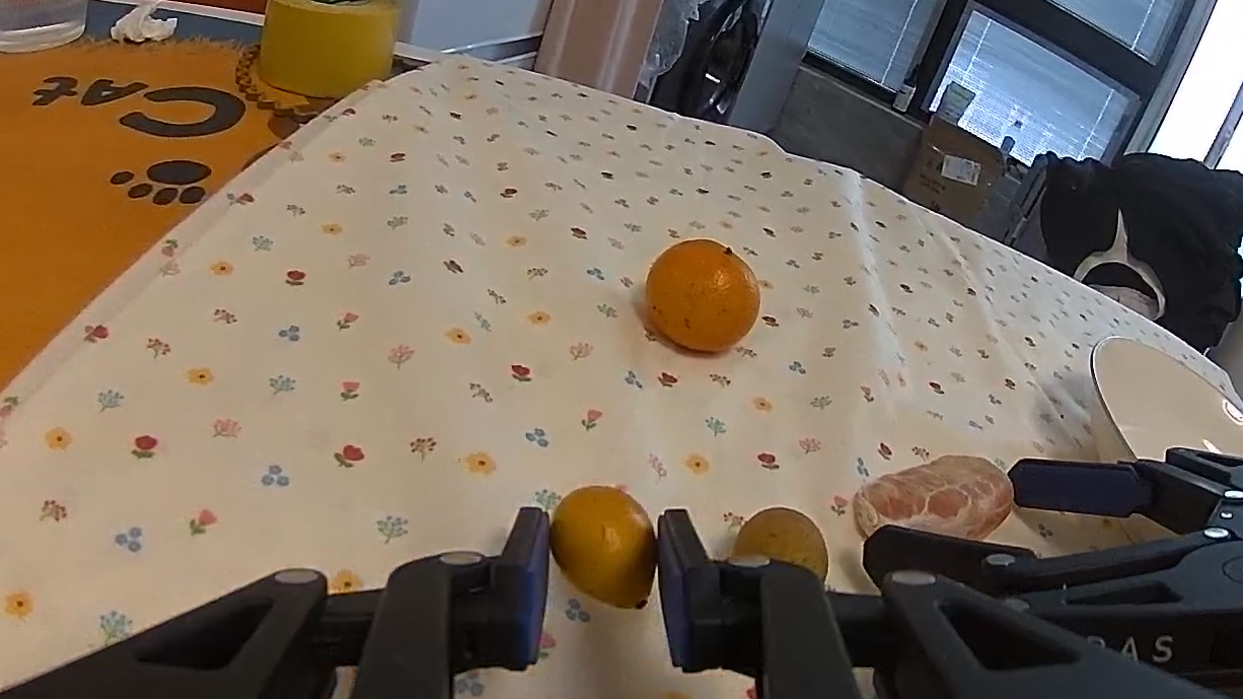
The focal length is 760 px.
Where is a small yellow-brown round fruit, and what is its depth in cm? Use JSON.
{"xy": [601, 533], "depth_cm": 14.6}
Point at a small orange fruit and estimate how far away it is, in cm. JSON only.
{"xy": [703, 295], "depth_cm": 26.4}
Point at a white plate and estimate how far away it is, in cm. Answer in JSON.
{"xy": [1153, 409], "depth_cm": 33.5}
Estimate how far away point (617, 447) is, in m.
0.221
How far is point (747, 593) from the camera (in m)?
0.105
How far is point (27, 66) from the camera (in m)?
0.322
